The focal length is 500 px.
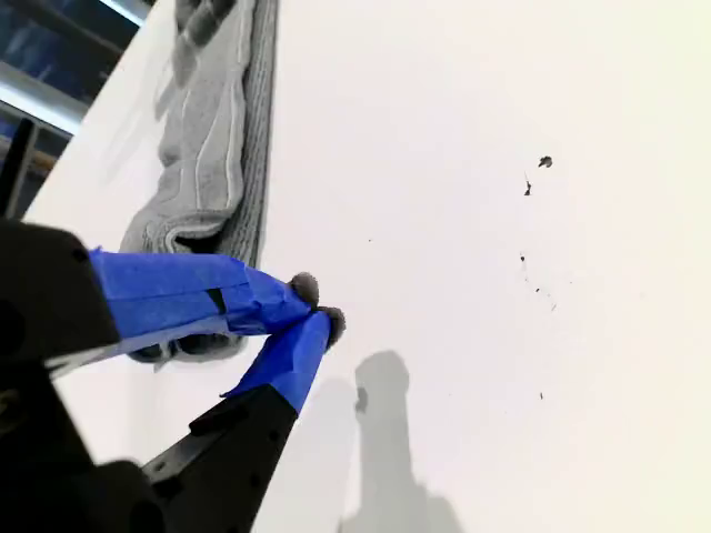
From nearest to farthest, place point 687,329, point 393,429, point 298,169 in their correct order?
point 687,329 → point 393,429 → point 298,169

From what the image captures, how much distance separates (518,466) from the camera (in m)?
0.119

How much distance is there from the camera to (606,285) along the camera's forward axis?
0.387 feet

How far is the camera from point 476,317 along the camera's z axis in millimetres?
140

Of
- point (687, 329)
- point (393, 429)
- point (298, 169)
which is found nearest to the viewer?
point (687, 329)

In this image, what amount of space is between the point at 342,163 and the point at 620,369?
0.133m

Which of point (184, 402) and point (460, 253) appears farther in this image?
point (184, 402)

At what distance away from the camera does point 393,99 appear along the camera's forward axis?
7.76 inches

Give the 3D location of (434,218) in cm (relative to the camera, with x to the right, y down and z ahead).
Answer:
(2.4, -1.5, 16.2)

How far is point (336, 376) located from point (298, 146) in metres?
0.118

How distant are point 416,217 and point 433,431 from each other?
0.069 m

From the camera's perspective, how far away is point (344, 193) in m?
0.199

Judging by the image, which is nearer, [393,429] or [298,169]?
[393,429]

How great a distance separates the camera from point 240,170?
0.850 ft

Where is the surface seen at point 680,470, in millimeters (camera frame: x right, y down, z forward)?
(62, 40, 97)

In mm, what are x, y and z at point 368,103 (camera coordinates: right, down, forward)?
(4, -67, 208)

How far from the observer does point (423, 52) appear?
0.193m

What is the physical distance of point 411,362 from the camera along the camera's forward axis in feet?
0.492

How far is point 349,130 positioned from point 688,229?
0.448ft

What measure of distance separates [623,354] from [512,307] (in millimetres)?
30

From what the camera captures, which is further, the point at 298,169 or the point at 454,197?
the point at 298,169

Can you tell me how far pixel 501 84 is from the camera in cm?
16.0
